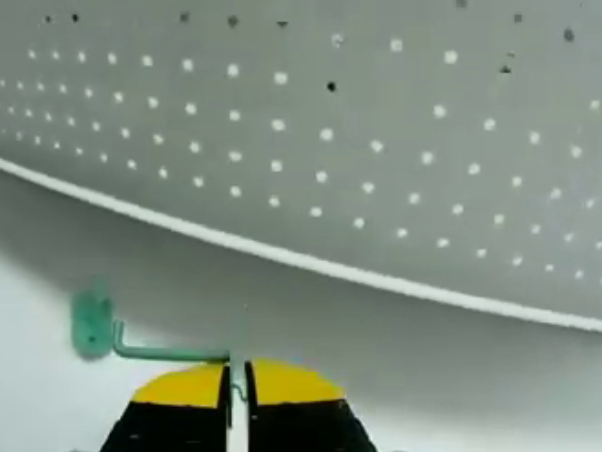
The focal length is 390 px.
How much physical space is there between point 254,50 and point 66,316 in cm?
19.3

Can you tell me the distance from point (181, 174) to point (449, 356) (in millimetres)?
203

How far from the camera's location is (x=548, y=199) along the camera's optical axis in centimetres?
17.7

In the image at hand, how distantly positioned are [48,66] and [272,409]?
0.246 m

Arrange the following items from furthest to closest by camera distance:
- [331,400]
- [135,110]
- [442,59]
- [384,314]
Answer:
[384,314] → [135,110] → [442,59] → [331,400]

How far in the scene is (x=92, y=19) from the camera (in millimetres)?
170

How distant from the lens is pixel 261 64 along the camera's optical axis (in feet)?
0.560

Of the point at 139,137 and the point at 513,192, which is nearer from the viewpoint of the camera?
the point at 513,192

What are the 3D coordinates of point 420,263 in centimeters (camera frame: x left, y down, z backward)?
(-7.4, 2.4, -23.0)

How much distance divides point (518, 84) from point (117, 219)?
27.4 centimetres

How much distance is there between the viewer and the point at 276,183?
219mm

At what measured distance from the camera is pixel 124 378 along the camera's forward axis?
18.6 cm

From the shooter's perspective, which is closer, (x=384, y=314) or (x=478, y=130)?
(x=478, y=130)

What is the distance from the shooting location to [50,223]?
258 millimetres

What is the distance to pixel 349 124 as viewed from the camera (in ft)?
0.596

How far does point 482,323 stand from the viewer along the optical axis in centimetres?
23.4

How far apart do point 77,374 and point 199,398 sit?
0.145 metres

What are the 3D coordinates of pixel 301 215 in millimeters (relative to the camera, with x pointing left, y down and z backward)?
(-1, -6, -230)

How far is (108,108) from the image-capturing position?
213mm

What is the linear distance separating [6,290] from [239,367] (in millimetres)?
170

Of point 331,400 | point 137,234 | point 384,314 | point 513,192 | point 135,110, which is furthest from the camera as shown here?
point 137,234

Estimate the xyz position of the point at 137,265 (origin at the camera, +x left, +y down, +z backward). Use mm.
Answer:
(108, 28, -243)

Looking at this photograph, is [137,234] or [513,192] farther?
[137,234]
